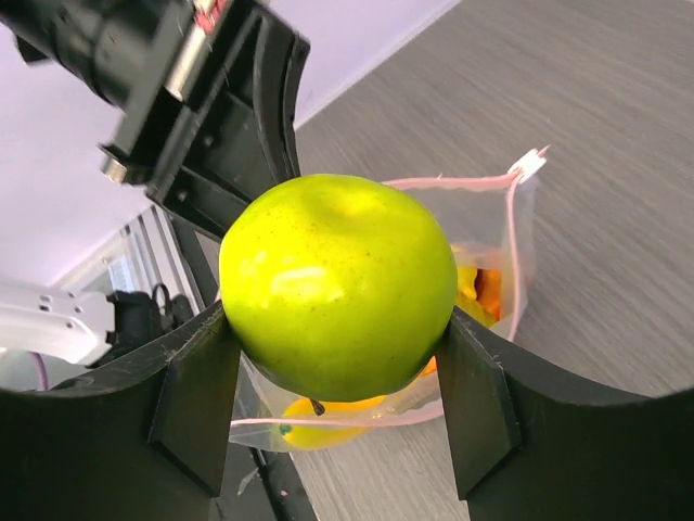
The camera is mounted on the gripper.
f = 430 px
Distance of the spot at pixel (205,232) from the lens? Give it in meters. The depth is 0.207 meters.
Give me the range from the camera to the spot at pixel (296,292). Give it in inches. Close to 4.0 inches.
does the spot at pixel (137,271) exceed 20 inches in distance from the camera yes
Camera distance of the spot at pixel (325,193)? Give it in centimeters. I'd say 11.7 centimeters.
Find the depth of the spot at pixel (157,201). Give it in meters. The spot at pixel (157,201) sits about 0.199 meters away.
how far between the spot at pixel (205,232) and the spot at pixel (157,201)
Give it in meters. roughly 0.026 meters
